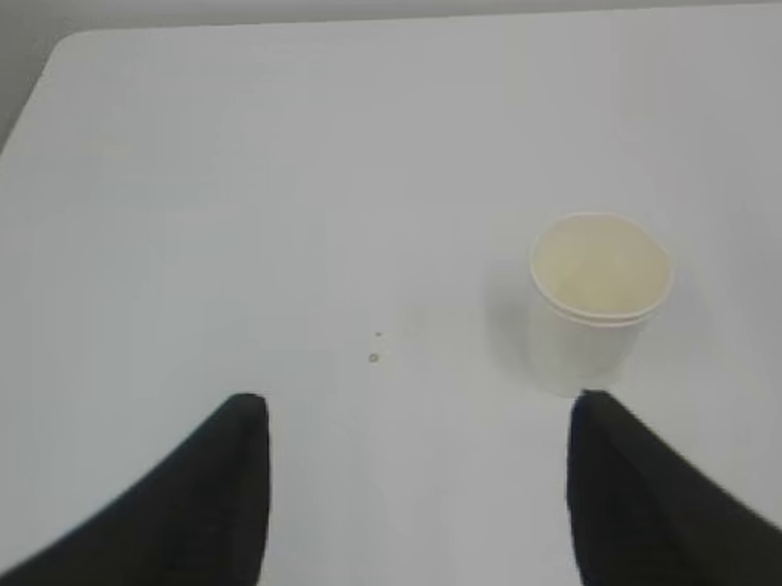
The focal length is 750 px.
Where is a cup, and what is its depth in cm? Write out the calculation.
Location: (601, 272)
Edges: (536, 375), (630, 221)
Size in the image = sqrt((630 - 536)^2 + (375 - 221)^2) = 180 px
Real size: about 10.1 cm
Distance = focal length * real size / size in the image = 750 * 10.1 / 180 = 42.1 cm
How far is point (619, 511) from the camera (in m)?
0.095
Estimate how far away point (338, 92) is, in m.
0.629
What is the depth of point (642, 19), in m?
0.690
